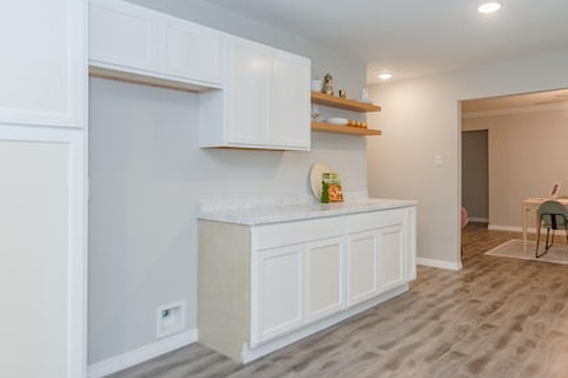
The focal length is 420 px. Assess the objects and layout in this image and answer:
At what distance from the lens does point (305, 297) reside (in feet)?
9.35

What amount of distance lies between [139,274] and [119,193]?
1.69ft

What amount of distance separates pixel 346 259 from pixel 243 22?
1.95 m

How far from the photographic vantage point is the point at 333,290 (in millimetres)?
3054

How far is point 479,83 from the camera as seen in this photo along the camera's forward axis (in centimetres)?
441

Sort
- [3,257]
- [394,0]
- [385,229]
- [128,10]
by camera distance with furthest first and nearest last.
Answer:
1. [385,229]
2. [394,0]
3. [128,10]
4. [3,257]

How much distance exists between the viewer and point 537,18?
293 cm

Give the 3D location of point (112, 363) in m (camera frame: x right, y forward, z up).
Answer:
(-0.96, 2.62, -1.00)

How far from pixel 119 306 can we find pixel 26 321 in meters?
0.87

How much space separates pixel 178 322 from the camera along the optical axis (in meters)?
2.91

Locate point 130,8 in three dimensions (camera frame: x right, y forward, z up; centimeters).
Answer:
(-80, 231, 96)

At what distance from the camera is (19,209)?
1756 mm

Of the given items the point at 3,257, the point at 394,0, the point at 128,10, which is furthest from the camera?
the point at 394,0

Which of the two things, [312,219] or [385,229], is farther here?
[385,229]

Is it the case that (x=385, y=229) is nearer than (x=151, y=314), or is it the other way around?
(x=151, y=314)

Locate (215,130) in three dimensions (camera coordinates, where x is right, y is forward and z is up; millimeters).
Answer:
(-431, 2812, 388)

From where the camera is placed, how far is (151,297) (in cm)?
277

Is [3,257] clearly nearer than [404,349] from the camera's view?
Yes

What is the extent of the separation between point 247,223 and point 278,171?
3.37 ft

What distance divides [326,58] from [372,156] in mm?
1885

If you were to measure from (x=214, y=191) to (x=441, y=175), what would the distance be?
294 cm

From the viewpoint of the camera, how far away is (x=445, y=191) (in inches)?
187

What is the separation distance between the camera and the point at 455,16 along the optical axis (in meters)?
2.98
